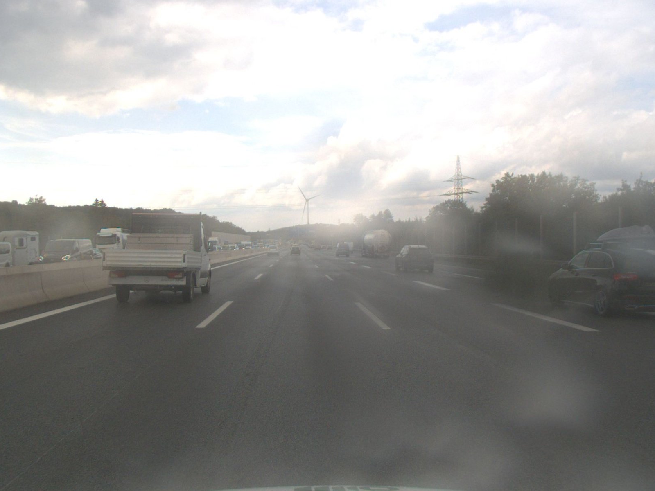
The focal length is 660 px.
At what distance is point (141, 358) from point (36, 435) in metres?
3.47

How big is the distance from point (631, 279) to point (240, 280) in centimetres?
1723

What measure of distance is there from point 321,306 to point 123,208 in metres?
5.74

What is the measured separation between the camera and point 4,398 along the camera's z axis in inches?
251

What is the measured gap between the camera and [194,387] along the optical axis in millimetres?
6919

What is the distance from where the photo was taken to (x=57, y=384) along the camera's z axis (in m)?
7.01

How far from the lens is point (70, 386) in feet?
22.6

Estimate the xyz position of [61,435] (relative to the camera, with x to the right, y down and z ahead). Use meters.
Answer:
(-2.08, 1.42, 5.12)

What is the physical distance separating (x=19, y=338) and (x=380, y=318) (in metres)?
6.90

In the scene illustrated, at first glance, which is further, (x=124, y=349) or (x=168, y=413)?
(x=124, y=349)

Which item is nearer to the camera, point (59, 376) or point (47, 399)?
point (47, 399)

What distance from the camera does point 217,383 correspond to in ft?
23.7

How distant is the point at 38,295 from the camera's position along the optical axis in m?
16.7

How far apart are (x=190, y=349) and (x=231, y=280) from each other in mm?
18537

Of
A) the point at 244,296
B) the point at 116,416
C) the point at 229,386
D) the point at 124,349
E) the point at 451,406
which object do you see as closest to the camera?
the point at 116,416

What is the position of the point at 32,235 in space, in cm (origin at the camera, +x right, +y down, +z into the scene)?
(-1983, -62, 4405)

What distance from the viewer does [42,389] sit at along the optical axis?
22.2 ft

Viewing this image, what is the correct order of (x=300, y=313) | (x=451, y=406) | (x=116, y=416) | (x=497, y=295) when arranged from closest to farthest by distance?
(x=116, y=416) → (x=451, y=406) → (x=300, y=313) → (x=497, y=295)

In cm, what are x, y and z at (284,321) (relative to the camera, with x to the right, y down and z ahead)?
(-84, 143, 1296)

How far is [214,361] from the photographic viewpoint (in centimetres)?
849

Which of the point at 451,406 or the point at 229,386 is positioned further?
the point at 229,386

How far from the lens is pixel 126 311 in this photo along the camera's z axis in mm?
14772

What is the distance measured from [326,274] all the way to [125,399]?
2860cm
